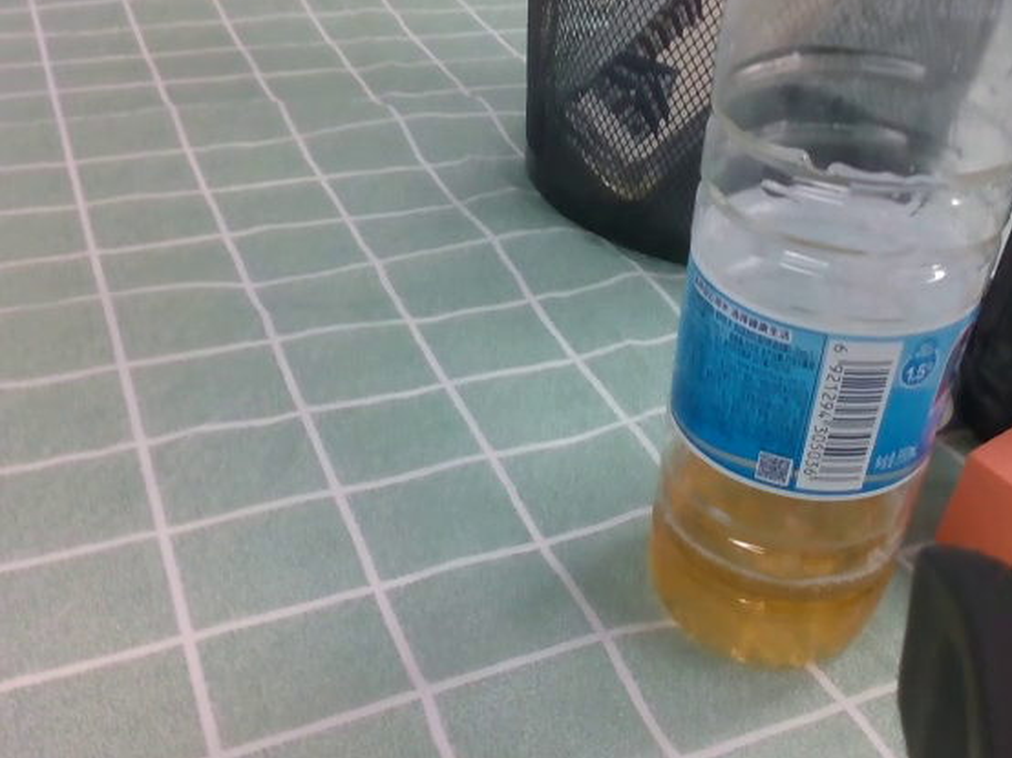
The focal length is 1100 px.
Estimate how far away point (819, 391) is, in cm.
22.4
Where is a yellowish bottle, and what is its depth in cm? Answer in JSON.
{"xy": [822, 307], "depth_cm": 21.5}
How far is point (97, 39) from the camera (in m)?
0.56
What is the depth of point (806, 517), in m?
0.24
